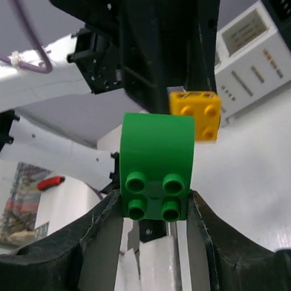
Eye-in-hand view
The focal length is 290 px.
How long is it, the green brick near x=157, y=164? -> about 5.1 cm
Can you estimate how wide the green brick near x=157, y=164 actually is? -> about 3.2 cm
For this photo, is the white container near x=249, y=45 or the green brick near x=157, y=164 closer to the camera? -> the green brick
